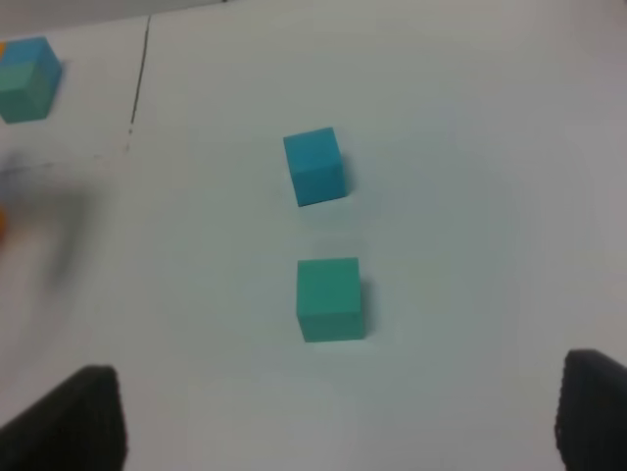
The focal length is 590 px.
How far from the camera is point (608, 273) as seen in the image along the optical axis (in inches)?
15.91

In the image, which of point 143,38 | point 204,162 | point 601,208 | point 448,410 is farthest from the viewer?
point 143,38

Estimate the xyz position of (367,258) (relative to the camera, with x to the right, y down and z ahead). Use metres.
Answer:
(0.042, 0.014, 0.437)

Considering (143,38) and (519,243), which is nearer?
(519,243)

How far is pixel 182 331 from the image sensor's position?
41.8cm

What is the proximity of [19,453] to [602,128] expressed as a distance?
505 millimetres

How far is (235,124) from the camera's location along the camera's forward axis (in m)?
0.549

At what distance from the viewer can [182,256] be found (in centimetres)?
46.0

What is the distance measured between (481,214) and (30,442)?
1.320 ft

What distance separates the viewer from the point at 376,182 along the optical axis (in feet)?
1.584

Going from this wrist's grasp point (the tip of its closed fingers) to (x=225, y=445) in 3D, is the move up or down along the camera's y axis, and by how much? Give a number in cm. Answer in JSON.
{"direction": "down", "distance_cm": 9.6}

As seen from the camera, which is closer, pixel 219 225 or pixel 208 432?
pixel 208 432

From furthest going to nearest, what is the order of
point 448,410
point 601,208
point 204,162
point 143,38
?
point 143,38 → point 204,162 → point 601,208 → point 448,410

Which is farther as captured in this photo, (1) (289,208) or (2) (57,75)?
(2) (57,75)

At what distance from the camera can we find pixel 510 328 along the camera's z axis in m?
0.388

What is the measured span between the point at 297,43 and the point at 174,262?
11.22 inches

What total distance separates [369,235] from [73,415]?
36.3 cm

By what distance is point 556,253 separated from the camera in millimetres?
419

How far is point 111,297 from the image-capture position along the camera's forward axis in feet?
1.457

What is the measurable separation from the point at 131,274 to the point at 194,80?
235 mm

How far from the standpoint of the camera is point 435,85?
546mm

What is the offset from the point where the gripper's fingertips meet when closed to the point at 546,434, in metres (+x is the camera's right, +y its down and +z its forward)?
(0.131, 0.082, 0.226)

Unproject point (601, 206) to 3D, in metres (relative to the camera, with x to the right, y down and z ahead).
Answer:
(0.214, -0.024, 0.439)

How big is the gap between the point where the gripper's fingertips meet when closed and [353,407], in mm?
261

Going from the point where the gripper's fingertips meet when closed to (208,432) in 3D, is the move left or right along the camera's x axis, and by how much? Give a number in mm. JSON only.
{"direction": "left", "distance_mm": 69}

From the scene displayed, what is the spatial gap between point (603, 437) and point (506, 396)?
0.274m

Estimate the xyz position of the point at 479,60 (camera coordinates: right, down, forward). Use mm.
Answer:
(158, -168, 560)
